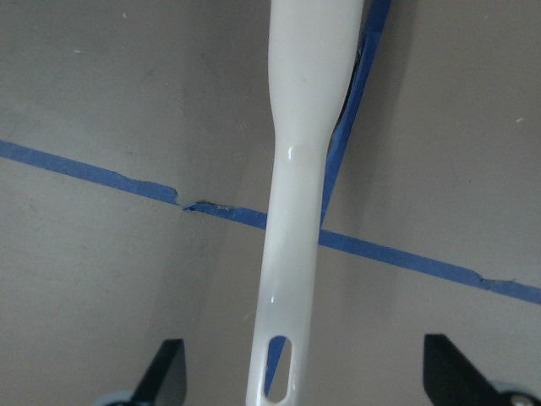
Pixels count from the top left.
Quick one: depth of pixel (476, 130)?

21.8 centimetres

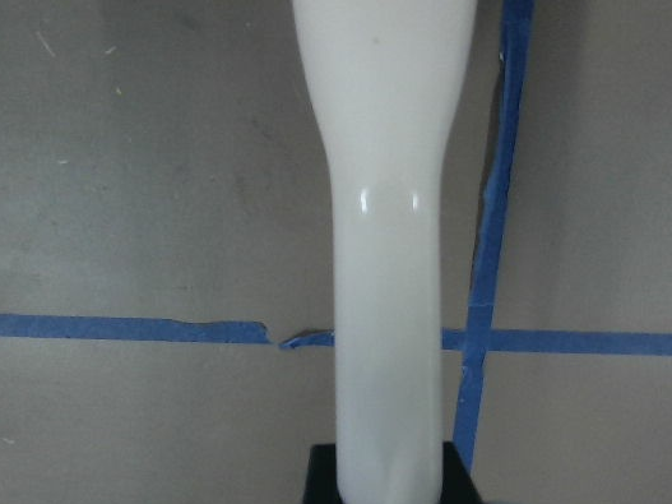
Quick one: depth of pixel (214, 218)?

21.9 centimetres

